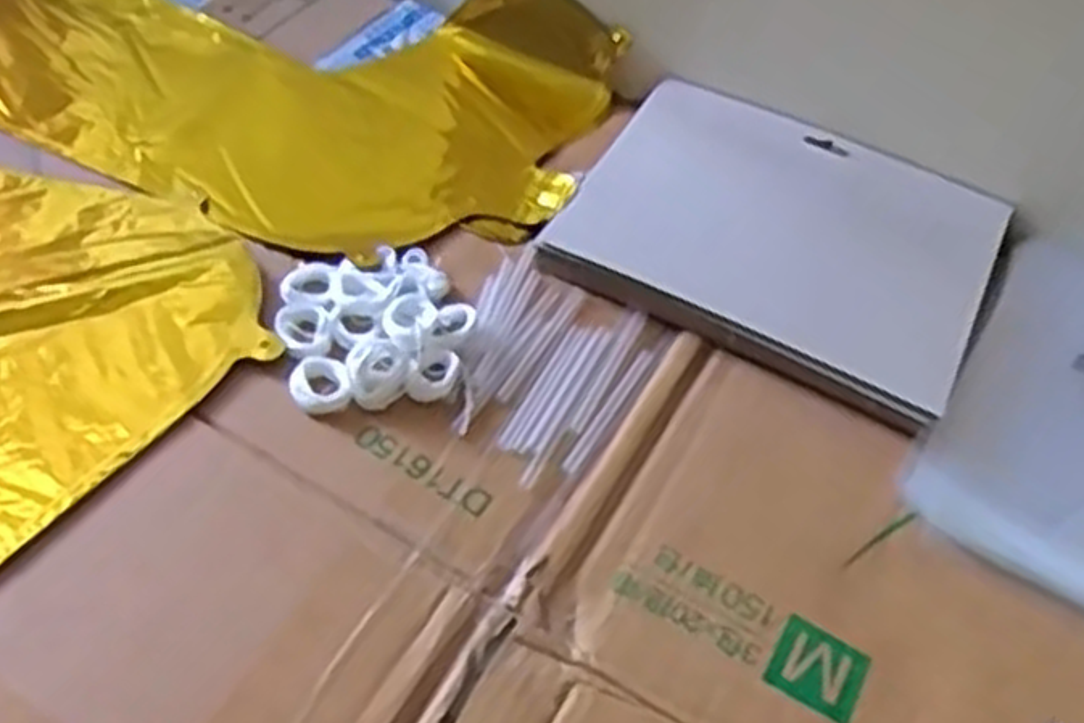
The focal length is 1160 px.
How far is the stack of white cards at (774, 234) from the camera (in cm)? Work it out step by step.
Edge pixels: (592, 165), (971, 334)
Real size ≈ 20.8 cm
Size in pixels = √((971 − 592)² + (334 − 165)²) = 415 px
Distance from the camera = focal length × real size ÷ size in pixels = 1160 × 20.8 ÷ 415 = 58.1 cm
